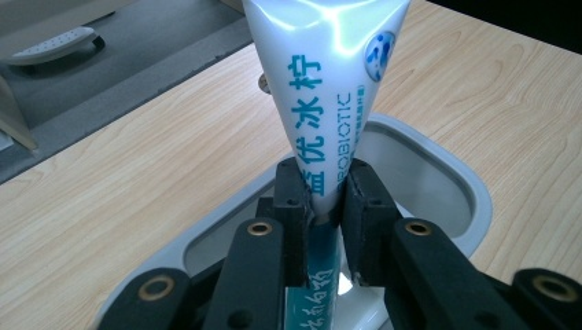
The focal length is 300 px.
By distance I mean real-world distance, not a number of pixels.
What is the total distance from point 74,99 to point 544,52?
160.5 centimetres

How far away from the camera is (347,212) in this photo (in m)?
0.090

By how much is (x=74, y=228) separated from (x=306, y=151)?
26.1cm

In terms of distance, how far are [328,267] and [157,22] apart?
1897mm

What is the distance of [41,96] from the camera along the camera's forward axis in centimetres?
135.1

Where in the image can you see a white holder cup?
[441, 161]

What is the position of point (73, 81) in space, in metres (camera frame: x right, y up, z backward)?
(-1.029, 0.393, -1.395)

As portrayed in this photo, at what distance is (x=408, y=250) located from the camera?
64mm

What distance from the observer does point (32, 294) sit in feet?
0.733

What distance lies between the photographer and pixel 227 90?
0.335m

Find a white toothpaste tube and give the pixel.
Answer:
(323,90)

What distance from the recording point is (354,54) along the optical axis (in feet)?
0.217

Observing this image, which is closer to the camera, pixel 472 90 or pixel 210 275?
pixel 210 275

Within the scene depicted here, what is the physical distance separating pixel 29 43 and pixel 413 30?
122.5cm

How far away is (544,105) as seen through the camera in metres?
0.280

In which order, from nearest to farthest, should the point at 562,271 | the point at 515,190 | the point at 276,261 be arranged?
1. the point at 276,261
2. the point at 562,271
3. the point at 515,190

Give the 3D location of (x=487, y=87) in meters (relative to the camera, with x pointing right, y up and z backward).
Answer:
(0.200, 0.079, -0.300)

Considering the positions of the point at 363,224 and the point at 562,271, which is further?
the point at 562,271

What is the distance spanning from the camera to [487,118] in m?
0.277
